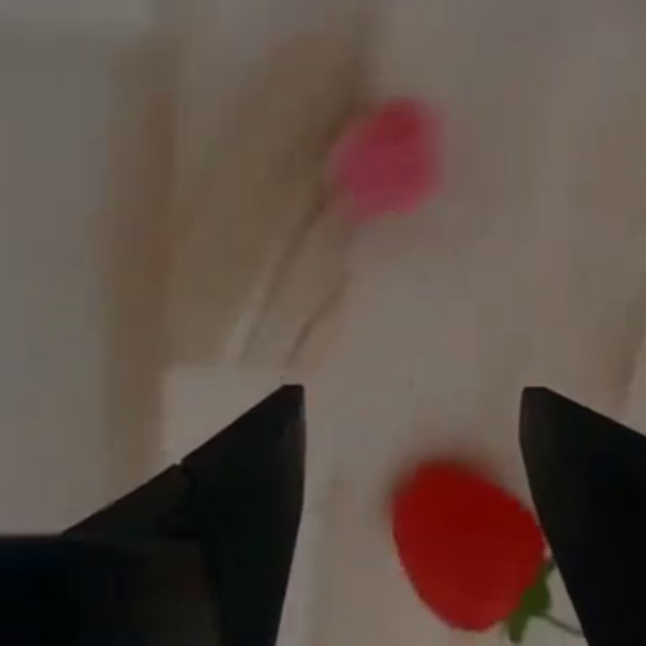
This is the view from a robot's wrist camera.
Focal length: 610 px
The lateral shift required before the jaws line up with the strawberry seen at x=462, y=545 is 17 millimetres to the right.
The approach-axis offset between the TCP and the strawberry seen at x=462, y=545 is 34 millimetres.
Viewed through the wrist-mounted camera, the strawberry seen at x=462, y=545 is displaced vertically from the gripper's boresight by 57 millimetres down.
